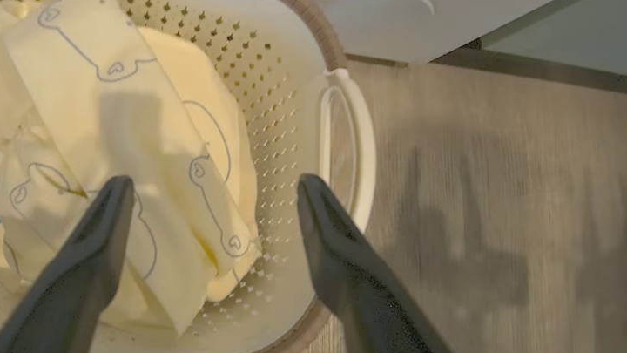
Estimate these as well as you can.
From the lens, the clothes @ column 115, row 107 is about 8.9 inches away.
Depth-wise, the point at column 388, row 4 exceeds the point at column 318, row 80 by 1.9 inches.
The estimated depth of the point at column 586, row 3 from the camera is 12.5 inches.
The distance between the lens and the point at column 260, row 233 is 12.4 inches.
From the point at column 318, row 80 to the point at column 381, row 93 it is 7.8 inches.
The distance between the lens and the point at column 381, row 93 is 17.7 inches.
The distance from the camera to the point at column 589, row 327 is 21.0 inches.
